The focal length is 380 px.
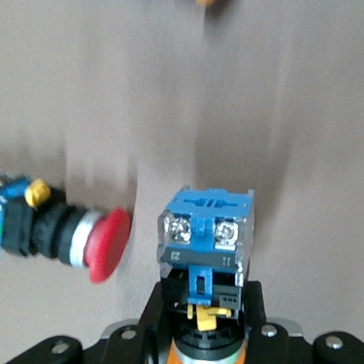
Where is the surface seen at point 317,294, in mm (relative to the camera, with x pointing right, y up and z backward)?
(77, -64, -208)

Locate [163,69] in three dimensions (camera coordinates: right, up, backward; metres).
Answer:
(-0.009, 0.055, -0.184)

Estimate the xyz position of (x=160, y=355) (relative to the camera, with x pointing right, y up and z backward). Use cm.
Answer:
(-0.7, -6.0, -13.5)

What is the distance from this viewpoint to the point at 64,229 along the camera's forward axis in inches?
7.34

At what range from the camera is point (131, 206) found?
20.9cm

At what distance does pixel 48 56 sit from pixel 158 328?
0.139m

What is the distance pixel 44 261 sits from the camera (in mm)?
229

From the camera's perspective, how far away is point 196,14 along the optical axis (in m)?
0.173

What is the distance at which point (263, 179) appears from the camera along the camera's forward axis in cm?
19.2

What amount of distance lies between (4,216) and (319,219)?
6.10 inches

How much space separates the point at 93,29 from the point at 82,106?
3.8cm

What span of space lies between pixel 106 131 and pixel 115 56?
1.50 inches

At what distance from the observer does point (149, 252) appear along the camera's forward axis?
0.709 feet

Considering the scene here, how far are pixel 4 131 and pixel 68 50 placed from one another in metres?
0.056

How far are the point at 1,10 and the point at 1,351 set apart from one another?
200mm

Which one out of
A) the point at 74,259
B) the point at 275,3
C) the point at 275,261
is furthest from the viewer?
the point at 275,261

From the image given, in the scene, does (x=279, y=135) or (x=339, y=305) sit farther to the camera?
(x=339, y=305)

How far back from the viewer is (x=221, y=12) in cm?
17.0

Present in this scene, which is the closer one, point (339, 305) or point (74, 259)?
point (74, 259)

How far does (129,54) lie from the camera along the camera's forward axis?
0.184 meters

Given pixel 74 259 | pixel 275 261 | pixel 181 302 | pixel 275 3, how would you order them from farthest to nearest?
pixel 275 261 → pixel 74 259 → pixel 275 3 → pixel 181 302

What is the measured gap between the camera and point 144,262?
219 millimetres

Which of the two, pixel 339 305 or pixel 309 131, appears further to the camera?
pixel 339 305
